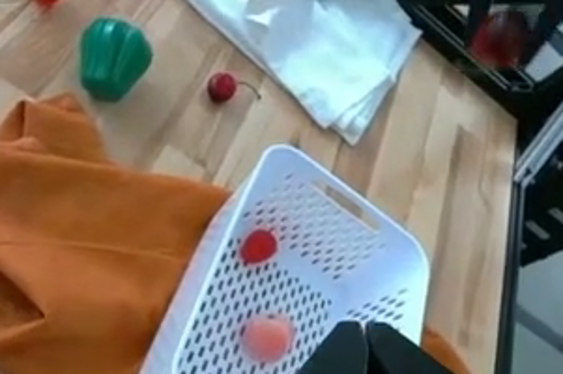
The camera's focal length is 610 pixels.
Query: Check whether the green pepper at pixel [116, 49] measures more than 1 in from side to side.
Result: Yep
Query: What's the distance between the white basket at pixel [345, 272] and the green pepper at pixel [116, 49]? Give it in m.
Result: Around 0.231 m, point to point.
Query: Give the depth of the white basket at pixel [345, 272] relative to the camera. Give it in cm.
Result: About 47.7 cm from the camera.
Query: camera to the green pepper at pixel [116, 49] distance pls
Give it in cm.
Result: Roughly 41.6 cm.
